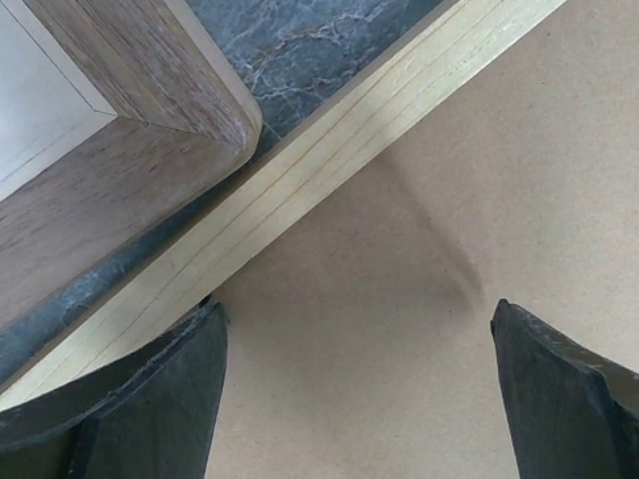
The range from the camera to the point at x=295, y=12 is 134 mm.
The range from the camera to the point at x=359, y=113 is 129 mm.
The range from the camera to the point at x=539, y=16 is 122 mm.
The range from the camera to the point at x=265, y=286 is 158 mm.
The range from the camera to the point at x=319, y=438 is 177 mm.
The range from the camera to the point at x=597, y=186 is 146 mm.
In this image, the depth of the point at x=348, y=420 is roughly 175 mm.
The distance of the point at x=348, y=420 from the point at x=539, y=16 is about 124 mm.
